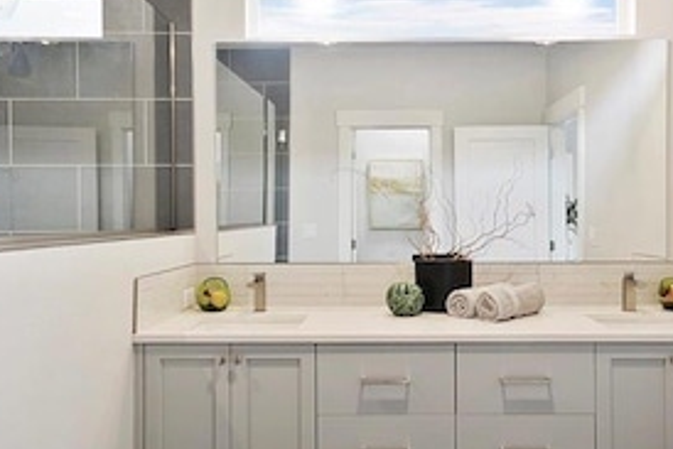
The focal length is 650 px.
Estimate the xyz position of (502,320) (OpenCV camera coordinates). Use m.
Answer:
(0.61, 0.35, 2.34)

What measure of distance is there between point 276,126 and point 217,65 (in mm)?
362

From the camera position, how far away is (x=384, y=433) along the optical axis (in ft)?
7.10

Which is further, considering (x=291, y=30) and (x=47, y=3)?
(x=291, y=30)

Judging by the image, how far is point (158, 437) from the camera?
2.24 meters

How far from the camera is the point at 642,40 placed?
2.66 meters

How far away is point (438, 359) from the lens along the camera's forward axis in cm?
215

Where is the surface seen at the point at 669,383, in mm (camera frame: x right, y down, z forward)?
(1109, 529, 2077)

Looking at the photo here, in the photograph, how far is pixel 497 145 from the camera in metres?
2.71

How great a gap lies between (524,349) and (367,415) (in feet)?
1.86

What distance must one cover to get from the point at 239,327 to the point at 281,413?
34 centimetres

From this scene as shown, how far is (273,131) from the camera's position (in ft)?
9.23

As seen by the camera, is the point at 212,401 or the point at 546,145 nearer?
the point at 212,401

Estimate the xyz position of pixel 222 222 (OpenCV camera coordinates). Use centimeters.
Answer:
(-48, -1, 288)

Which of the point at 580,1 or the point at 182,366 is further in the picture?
the point at 580,1

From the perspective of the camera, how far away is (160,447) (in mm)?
2236

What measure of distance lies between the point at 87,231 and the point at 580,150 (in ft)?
6.31

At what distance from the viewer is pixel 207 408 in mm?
2227

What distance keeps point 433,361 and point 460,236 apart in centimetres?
72

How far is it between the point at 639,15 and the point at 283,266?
1853mm

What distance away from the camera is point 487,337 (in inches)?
83.5
